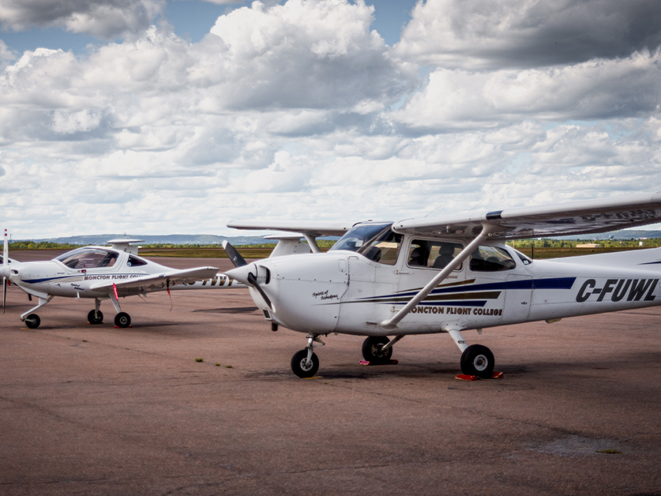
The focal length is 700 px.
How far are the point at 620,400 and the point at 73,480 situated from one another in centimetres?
625

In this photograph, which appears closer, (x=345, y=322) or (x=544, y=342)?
(x=345, y=322)

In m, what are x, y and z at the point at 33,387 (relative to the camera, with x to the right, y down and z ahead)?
(-3.80, 1.79, 8.94)

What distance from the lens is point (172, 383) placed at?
9336 millimetres

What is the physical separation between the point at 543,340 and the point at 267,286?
7478mm

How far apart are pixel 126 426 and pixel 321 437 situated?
1.96 metres

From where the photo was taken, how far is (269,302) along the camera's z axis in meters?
9.39

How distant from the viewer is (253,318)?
18970mm

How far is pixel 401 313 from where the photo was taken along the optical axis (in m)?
9.84

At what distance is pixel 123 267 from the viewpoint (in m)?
17.8

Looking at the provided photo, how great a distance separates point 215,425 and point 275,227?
21.2 feet

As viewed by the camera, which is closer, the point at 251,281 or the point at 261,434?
the point at 261,434

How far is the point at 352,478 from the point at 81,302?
22.1 meters

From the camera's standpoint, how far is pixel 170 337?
48.7 ft

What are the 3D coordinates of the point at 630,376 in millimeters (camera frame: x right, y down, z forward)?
(4289, 1836, 10113)

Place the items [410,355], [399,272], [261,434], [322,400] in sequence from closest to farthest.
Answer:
1. [261,434]
2. [322,400]
3. [399,272]
4. [410,355]

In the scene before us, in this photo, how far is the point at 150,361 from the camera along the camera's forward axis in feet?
37.4

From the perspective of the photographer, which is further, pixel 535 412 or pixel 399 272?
pixel 399 272

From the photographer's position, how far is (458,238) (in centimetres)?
1057

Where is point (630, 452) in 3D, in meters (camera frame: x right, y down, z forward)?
(2.57, 1.75, 6.07)

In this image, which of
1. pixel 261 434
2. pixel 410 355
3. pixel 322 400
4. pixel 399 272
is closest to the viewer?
pixel 261 434

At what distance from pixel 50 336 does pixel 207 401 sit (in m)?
8.20

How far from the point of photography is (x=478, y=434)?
664 centimetres
